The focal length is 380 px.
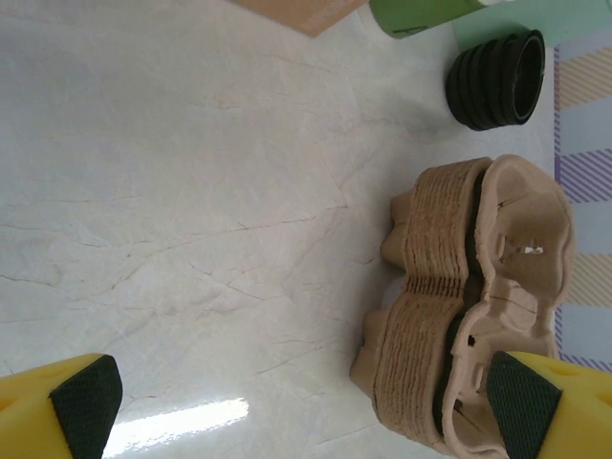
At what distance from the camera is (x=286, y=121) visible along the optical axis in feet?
0.905

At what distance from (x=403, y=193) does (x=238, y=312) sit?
18.5 cm

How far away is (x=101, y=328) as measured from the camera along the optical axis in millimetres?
197

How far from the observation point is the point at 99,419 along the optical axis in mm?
84

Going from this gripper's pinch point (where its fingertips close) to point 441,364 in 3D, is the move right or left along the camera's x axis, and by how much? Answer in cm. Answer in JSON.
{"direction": "right", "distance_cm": 8.8}

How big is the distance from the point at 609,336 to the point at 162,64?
745 millimetres

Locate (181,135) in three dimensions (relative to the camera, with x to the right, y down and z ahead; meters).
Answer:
(-0.072, -0.058, 0.227)

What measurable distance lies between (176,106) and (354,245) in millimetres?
174

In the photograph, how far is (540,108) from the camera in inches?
23.12

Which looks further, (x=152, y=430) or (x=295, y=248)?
(x=295, y=248)

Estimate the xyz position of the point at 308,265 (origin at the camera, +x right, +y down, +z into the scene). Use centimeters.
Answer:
(0.6, 2.6, 28.5)

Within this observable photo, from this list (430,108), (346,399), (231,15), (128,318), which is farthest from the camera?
(430,108)

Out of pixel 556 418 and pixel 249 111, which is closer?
pixel 556 418

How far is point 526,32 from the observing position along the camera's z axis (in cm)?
35.6

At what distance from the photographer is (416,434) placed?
0.785 ft

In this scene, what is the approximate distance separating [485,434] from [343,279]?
14.3 centimetres

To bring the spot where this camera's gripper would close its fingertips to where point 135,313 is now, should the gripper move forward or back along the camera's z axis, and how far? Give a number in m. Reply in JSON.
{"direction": "forward", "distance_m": 0.115}

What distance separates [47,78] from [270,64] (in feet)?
0.460

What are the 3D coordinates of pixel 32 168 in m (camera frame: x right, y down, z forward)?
(-0.130, -0.030, 0.180)

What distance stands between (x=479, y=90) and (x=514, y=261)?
17.9 cm

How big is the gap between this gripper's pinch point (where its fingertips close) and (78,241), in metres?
0.154

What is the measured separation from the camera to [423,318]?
0.253 metres

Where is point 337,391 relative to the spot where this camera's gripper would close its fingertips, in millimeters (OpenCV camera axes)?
(28, 93, 206)

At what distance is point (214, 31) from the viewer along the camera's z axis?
0.793 ft

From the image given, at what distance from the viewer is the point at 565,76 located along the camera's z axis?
26.65 inches

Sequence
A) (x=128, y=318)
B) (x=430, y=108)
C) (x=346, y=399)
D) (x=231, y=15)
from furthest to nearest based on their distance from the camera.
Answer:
(x=430, y=108)
(x=346, y=399)
(x=231, y=15)
(x=128, y=318)

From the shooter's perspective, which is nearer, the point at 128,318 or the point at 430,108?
the point at 128,318
